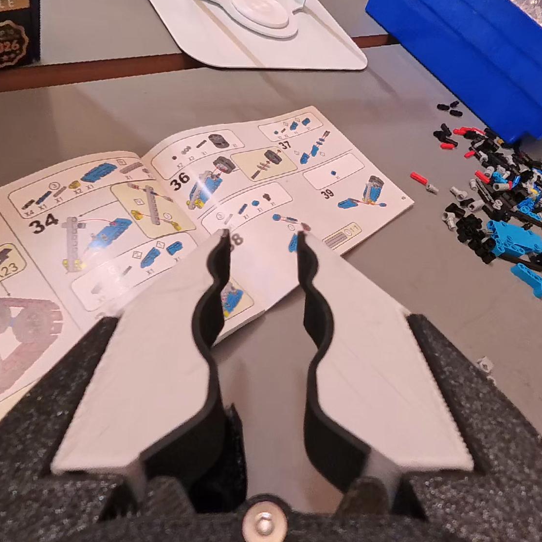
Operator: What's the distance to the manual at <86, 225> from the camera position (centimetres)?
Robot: 19.7cm
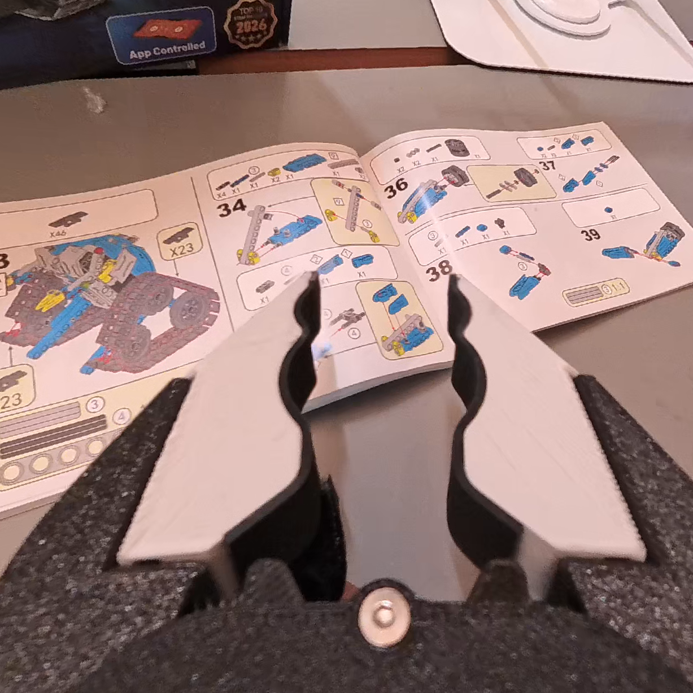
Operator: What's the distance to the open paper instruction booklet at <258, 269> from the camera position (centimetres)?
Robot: 19.4cm
